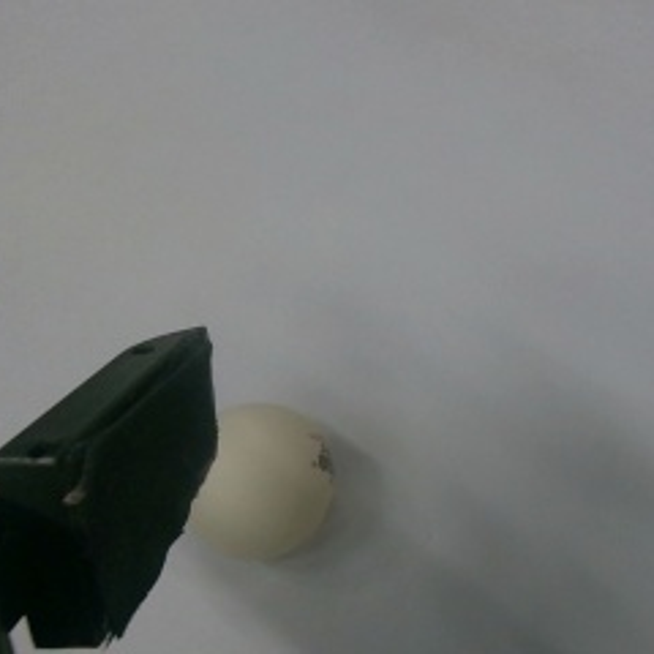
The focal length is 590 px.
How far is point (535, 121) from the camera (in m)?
0.266
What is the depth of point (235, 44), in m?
0.295
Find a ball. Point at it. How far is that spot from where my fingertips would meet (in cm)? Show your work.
Where the fingertips would meet: pixel (454, 372), depth ~ 11.2 cm
Ball: pixel (268, 475), depth ~ 14.6 cm
Forward = object depth - fingertip depth = 14.6 - 11.2 = 3.4 cm
Right of the fingertips ~ -4.3 cm
Down from the fingertips ~ 2.8 cm
Distance = sqrt(forward**2 + right**2 + down**2) = sqrt(3.4**2 + (-4.3)**2 + 2.8**2) = 6.2 cm
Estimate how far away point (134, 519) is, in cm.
7.0
